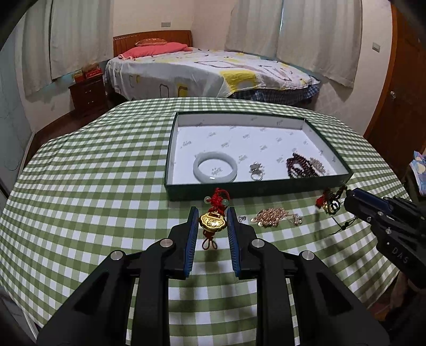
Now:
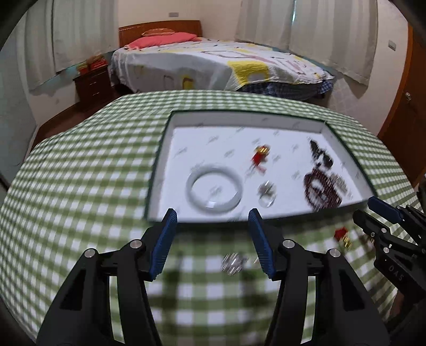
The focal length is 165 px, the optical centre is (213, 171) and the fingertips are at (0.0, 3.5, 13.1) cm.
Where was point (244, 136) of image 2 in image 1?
[236, 132]
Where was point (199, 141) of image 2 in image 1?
[200, 135]
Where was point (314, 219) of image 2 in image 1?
[296, 191]
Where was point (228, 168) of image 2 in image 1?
[224, 155]
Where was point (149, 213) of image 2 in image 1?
[166, 184]
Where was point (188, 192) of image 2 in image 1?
[195, 171]
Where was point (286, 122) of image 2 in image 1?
[271, 120]
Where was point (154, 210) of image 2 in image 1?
[170, 183]
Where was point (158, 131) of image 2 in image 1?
[164, 129]
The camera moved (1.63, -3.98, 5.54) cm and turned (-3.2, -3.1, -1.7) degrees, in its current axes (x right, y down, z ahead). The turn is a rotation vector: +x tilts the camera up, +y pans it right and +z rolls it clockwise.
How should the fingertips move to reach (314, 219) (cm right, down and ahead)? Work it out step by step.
Match in image 1: (296, 191)
Lens distortion: too large to triangulate
Depth by eye ~ 17.7 cm
Right of the camera ~ 13.0 cm
Down from the camera ~ 6.1 cm
Offset = (right, down, depth) - fingertips = (13.0, 6.1, 17.7) - (0.0, 3.5, 13.1) = (13.0, 2.6, 4.6) cm
Between the fingers? no
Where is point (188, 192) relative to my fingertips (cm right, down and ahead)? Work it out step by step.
Match in image 1: (195, 171)
Lens distortion: small
With the camera's turn undone = (195, 171) rotated by (3.2, 3.1, 1.7) degrees = (204, 161)
Disparity in y = 161 - 192 = -31 px
Pixels from centre = 161 - 171 = -10 px
Depth = (focal length * move down - pixels from centre * move ahead) / disparity = (165 * (-3.98) - (-10) * 5.54) / (-31) = (-656.7 - (-55.4)) / (-31) = -601.3 / (-31) = 19.4 cm
Right of the camera = (x - centre x) * depth / focal length = (188 - 213) * 19.4 / 165 = -2.9 cm
Down from the camera = (y - centre y) * depth / focal length = (192 - 171) * 19.4 / 165 = 2.5 cm
Offset = (right, down, depth) - fingertips = (-2.9, 2.5, 19.4) - (0.0, 3.5, 13.1) = (-2.9, -1.0, 6.3) cm
Between the fingers? no
